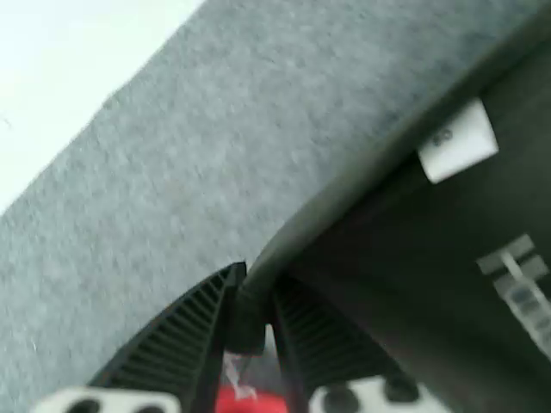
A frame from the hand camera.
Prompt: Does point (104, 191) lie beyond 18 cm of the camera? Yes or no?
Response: yes

